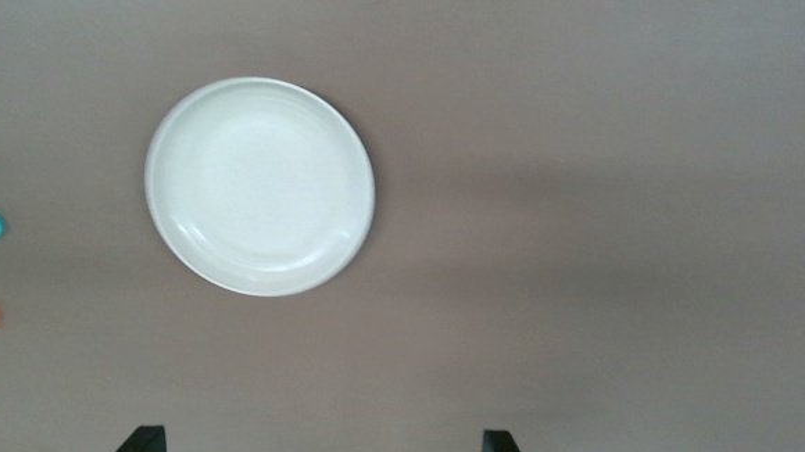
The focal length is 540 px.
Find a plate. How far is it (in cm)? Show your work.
Position in the image: (260, 175)
Edge pixels: (146, 187), (374, 187)
Size in pixels = 374 - 146 = 228 px
Physical size ~ 20.1 cm
Depth = focal length * physical size / size in pixels = 540 * 20.1 / 228 = 47.6 cm
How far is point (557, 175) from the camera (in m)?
0.497
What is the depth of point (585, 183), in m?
0.501
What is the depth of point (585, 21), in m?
0.450
